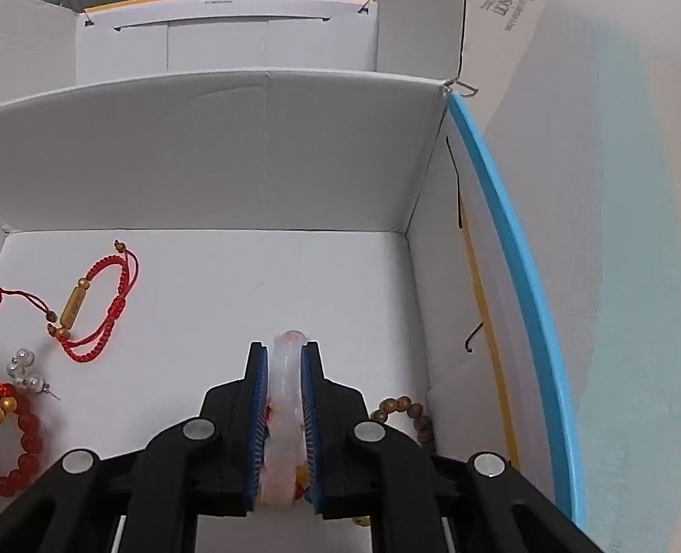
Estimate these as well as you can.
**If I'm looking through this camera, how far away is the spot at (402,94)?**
180 mm

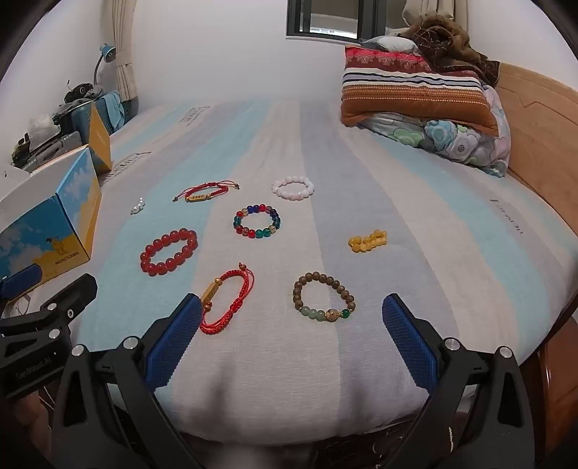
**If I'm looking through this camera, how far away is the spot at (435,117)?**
629 mm

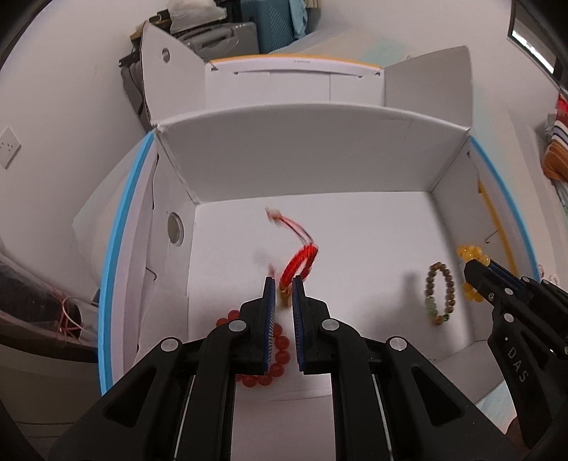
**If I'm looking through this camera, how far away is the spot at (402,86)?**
277 mm

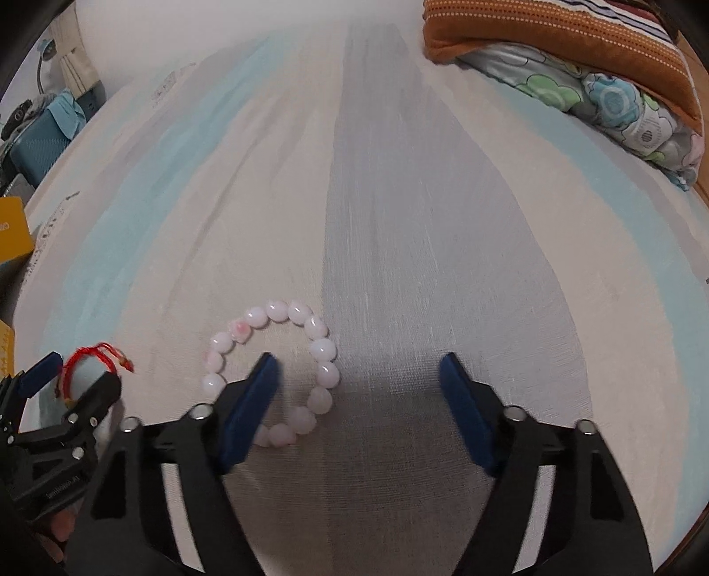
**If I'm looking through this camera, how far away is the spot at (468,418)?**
79 mm

